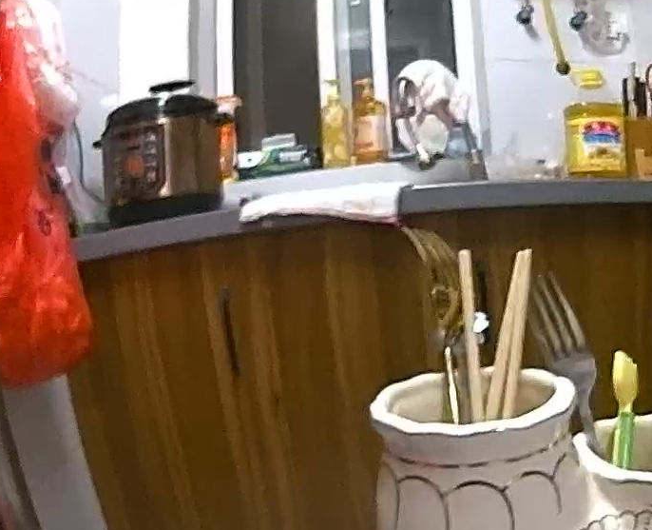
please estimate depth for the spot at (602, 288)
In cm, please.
103 cm, roughly.
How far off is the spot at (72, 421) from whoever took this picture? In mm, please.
About 1100 mm.
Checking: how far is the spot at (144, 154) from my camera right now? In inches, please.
Roughly 45 in.
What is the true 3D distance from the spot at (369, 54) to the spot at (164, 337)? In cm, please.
Close to 111 cm.
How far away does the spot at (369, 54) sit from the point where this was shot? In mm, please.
1754 mm or so.
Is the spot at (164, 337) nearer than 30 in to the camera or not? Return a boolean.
false
